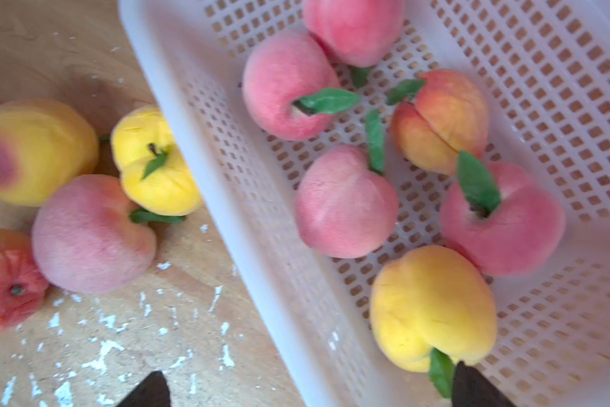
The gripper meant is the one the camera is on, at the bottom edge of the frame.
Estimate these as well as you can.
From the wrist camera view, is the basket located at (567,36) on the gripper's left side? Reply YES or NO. NO.
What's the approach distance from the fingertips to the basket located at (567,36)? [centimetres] Approximately 18.2 centimetres.
